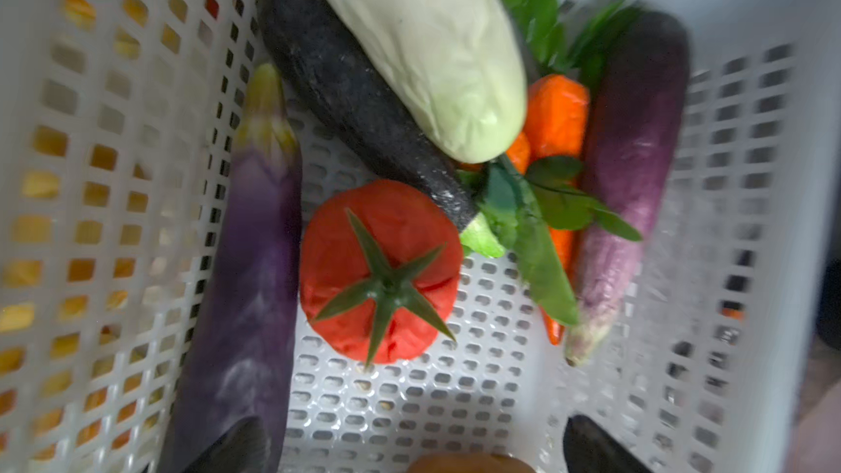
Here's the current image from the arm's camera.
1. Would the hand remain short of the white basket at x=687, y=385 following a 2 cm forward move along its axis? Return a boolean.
true
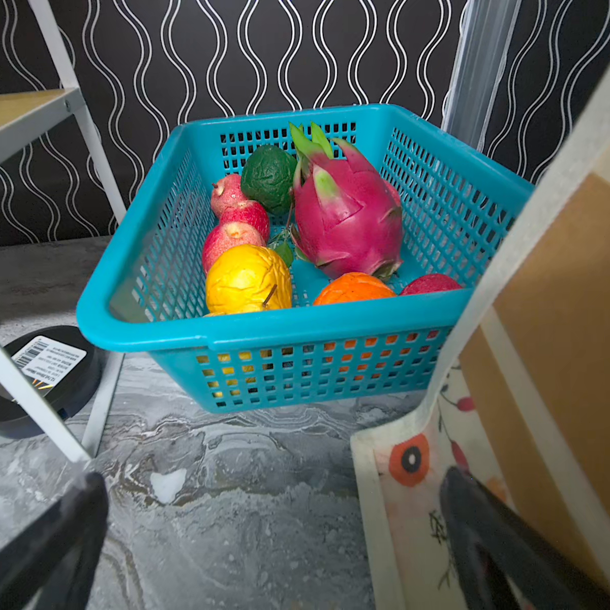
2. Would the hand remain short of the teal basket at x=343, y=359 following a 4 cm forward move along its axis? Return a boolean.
true
